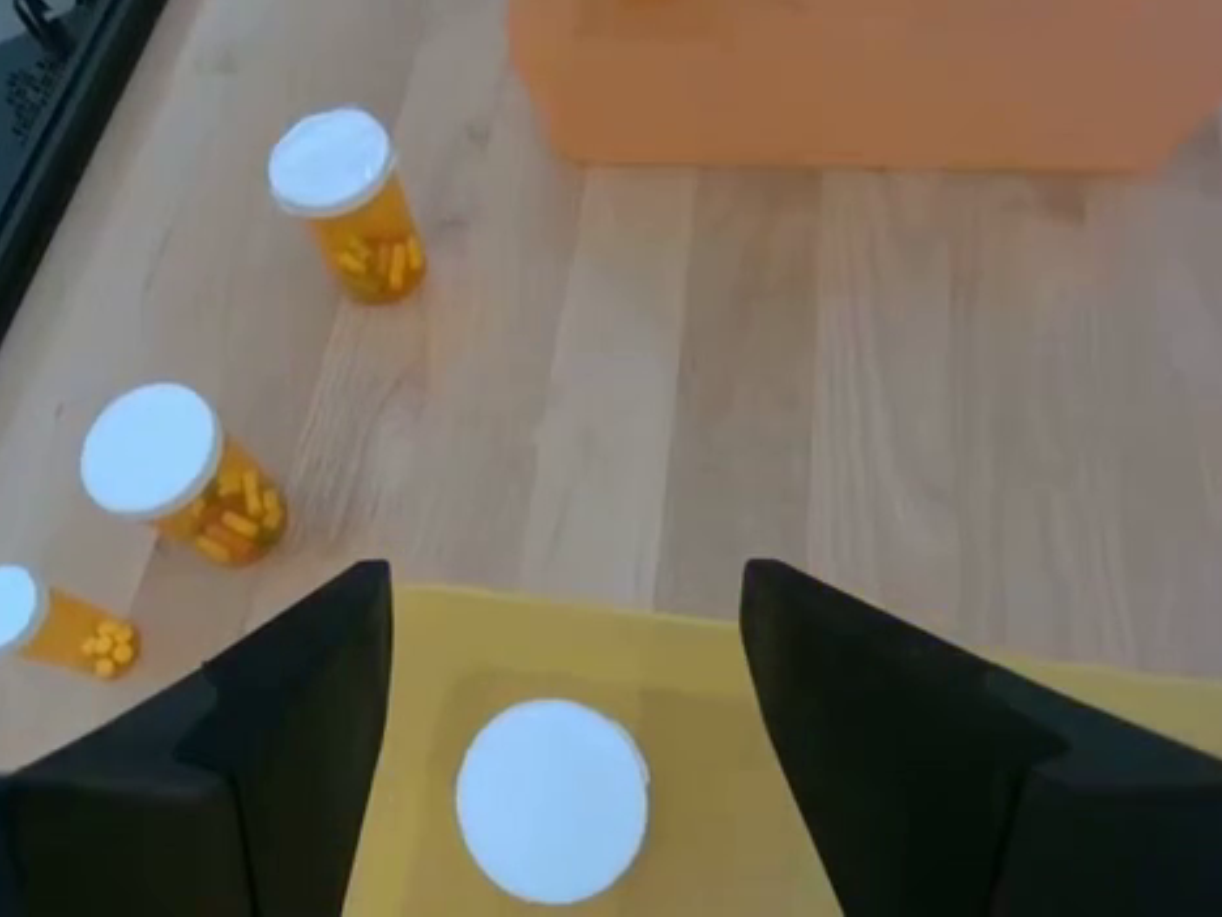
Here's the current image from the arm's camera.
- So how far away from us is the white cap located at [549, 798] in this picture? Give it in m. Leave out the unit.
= 0.194
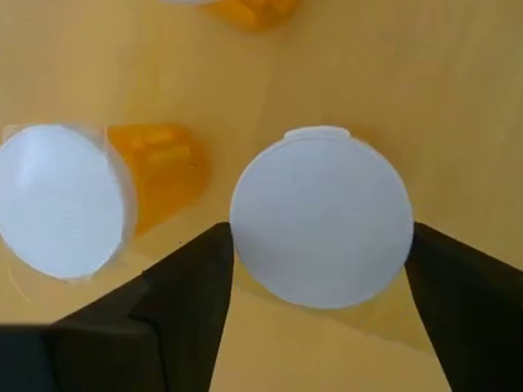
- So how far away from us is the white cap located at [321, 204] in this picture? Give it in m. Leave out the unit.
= 0.096
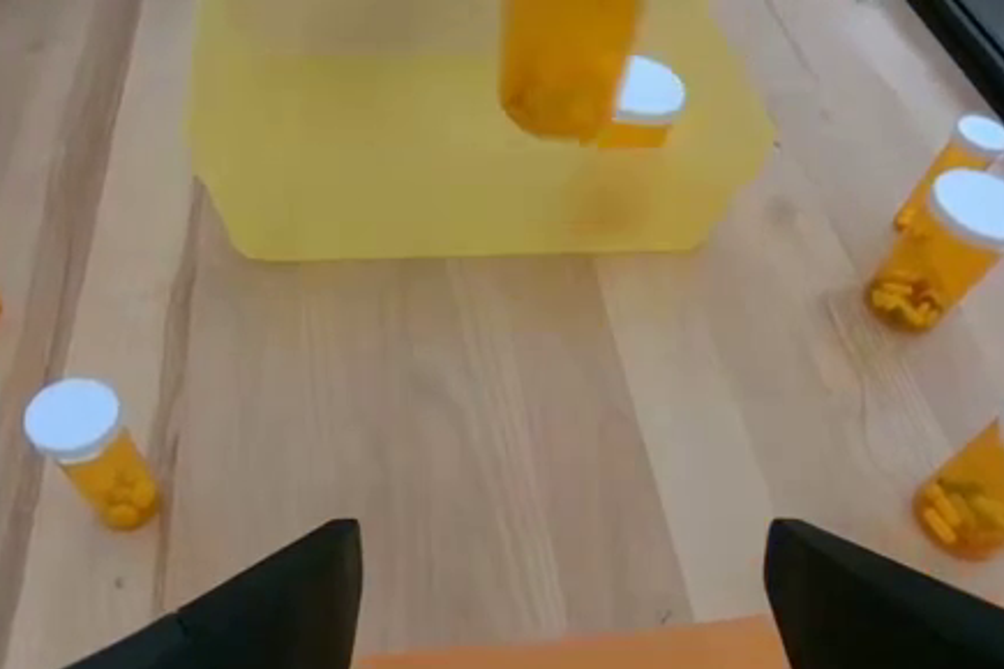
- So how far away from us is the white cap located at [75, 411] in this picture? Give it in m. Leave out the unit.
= 0.223
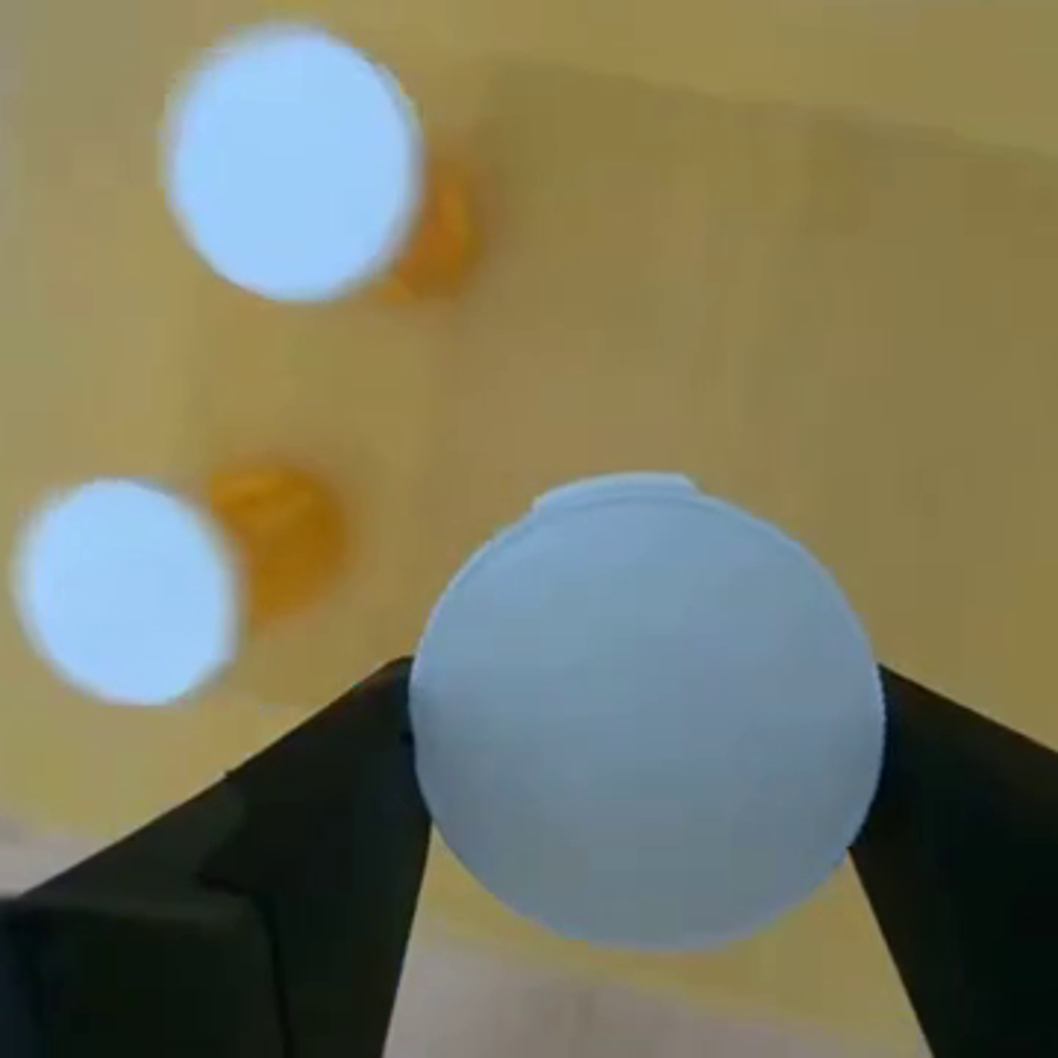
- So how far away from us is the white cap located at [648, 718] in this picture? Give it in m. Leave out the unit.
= 0.092
